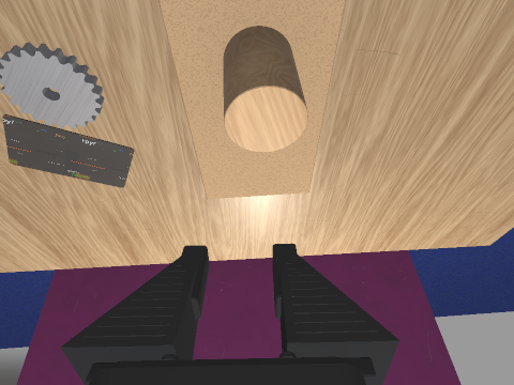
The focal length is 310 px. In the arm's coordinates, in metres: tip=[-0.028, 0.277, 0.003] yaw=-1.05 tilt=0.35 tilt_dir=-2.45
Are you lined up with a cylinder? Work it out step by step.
Cylinder: pixel (262, 91)
Spot straight below the gripper: (235, 129)
Gap right in the picture ≈ 0.014 m
Gap up in the picture ≈ 0.062 m
Picture right, in the arm's axes = (cos(yaw), sin(yaw)) = (cos(-1.05), sin(-1.05)) = (0.498, -0.867)
Picture up, in the arm's axes = (-sin(yaw), cos(yaw)) = (0.867, 0.498)
Move = gap right × picture right + gap up × picture up = 0.014 × (0.498, -0.867) + 0.062 × (0.867, 0.498) = (0.061, 0.019) m
Goal = tip + move = (-0.028, 0.277) + (0.061, 0.019) = (0.033, 0.296) m
Distance to move = √(0.061² + 0.019²) = 0.064 m
Lined up (within 0.02 m)? 0.064 ≥ 0.02, so no
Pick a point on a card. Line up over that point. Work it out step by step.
Card: pixel (65, 152)
Spot straight below the gripper: (235, 129)
Gap right in the picture ≈ -0.135 m
Gap up in the picture ≈ -0.038 m
Picture right, in the arm's axes = (cos(yaw), sin(yaw)) = (cos(-1.05), sin(-1.05)) = (0.498, -0.867)
Picture up, in the arm's axes = (-sin(yaw), cos(yaw)) = (0.867, 0.498)
Move = gap right × picture right + gap up × picture up = -0.135 × (0.498, -0.867) + (-0.038) × (0.867, 0.498) = (-0.100, 0.098) m
Goal = tip + move = (-0.028, 0.277) + (-0.100, 0.098) = (-0.128, 0.375) m
Distance to move = √((-0.100)² + 0.098²) = 0.140 m
Already lined up (within 0.02 m)? 0.140 ≥ 0.02, so no
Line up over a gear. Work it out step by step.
Gear: pixel (44, 72)
Spot straight below the gripper: (235, 129)
Gap right in the picture ≈ -0.108 m
Gap up in the picture ≈ 0.034 m
Picture right, in the arm's axes = (cos(yaw), sin(yaw)) = (cos(-1.05), sin(-1.05)) = (0.498, -0.867)
Picture up, in the arm's axes = (-sin(yaw), cos(yaw)) = (0.867, 0.498)
Move = gap right × picture right + gap up × picture up = -0.108 × (0.498, -0.867) + 0.034 × (0.867, 0.498) = (-0.024, 0.111) m
Goal = tip + move = (-0.028, 0.277) + (-0.024, 0.111) = (-0.052, 0.388) m
Distance to move = √((-0.024)² + 0.111²) = 0.114 m
Already lined up (within 0.02 m)? 0.114 ≥ 0.02, so no
